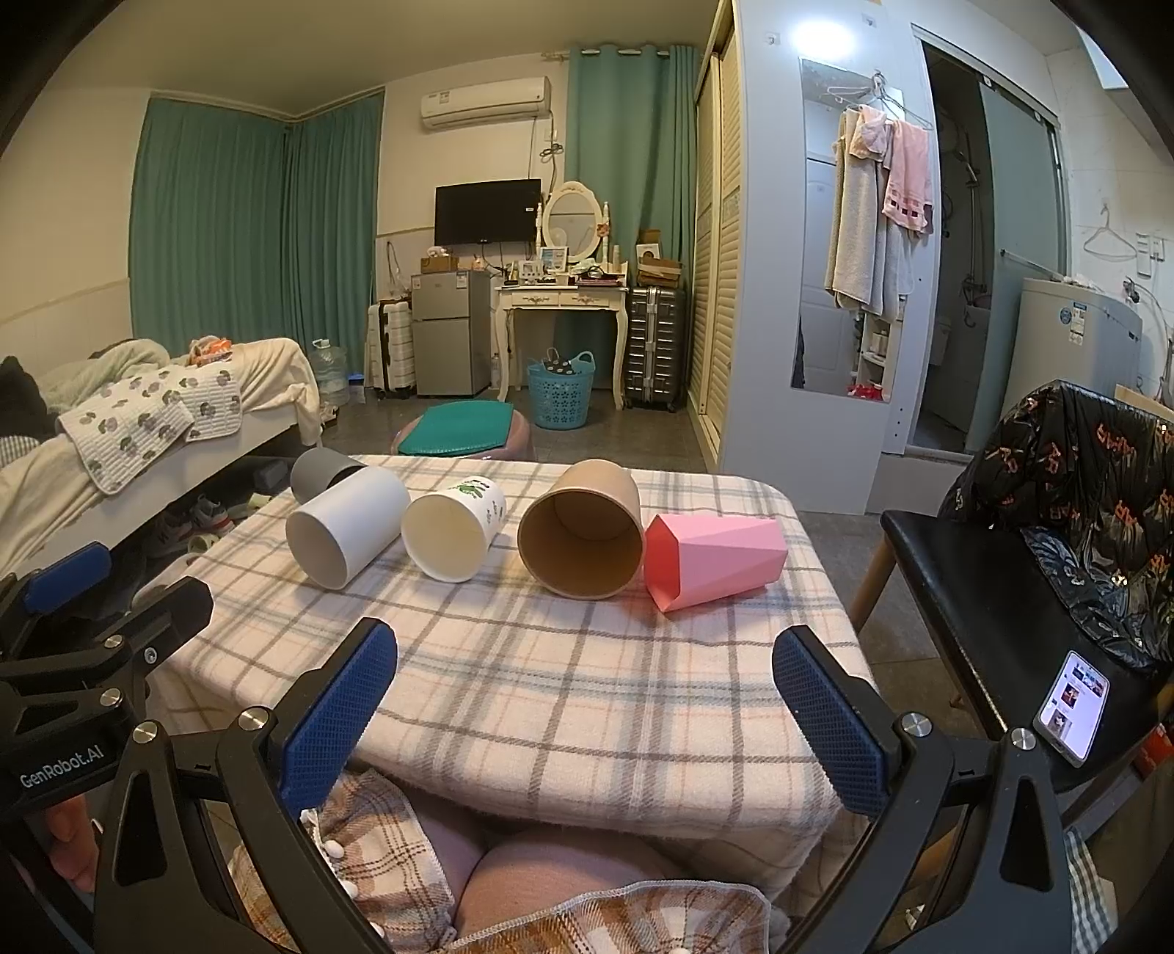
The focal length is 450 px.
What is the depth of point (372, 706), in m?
0.089
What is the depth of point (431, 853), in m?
0.170
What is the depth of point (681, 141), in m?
2.156
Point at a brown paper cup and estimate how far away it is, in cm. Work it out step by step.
Position in the image: (580, 538)
Endpoints: (548, 491), (632, 576)
Apparent size = sqrt((632 - 548)^2 + (576 - 491)^2) = 120 px
Actual size: about 8.9 cm
Distance = focal length * actual size / apparent size = 450 * 8.9 / 120 = 33.4 cm
